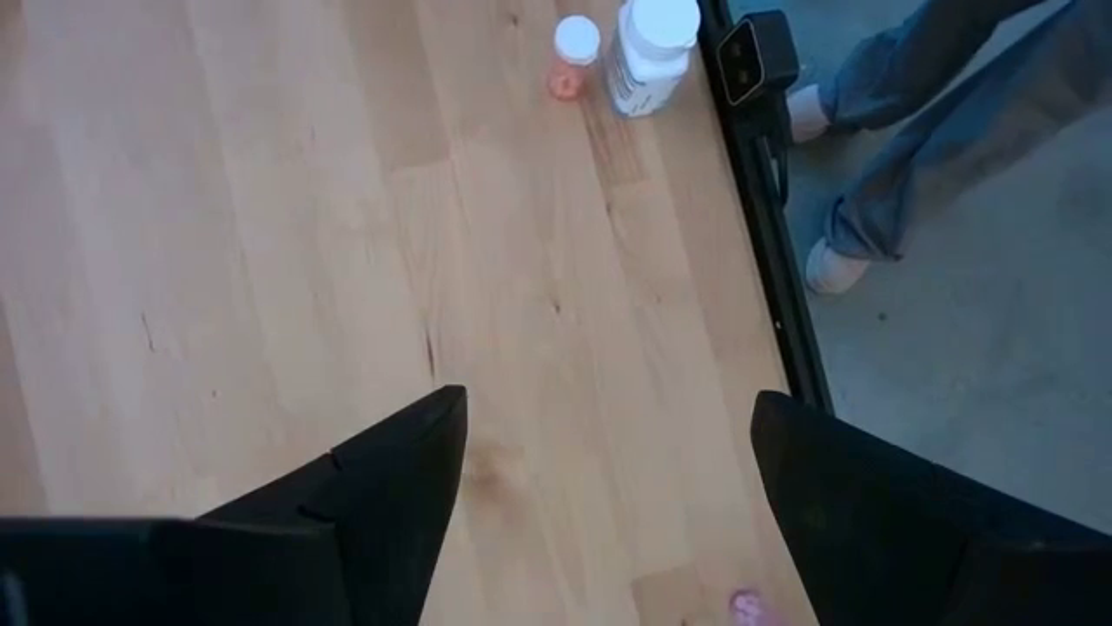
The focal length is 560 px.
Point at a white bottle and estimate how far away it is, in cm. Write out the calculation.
Location: (666, 32)
Edges: (611, 45), (689, 65)
Size in the image = √((689 - 611)² + (65 - 45)²) = 81 px
Real size ≈ 5.0 cm
Distance = focal length × real size / size in the image = 560 × 5.0 / 81 = 34.6 cm
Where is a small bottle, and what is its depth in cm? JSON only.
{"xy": [577, 40], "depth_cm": 33.6}
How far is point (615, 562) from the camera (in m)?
0.38
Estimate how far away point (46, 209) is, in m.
0.35
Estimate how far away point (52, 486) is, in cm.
33.9
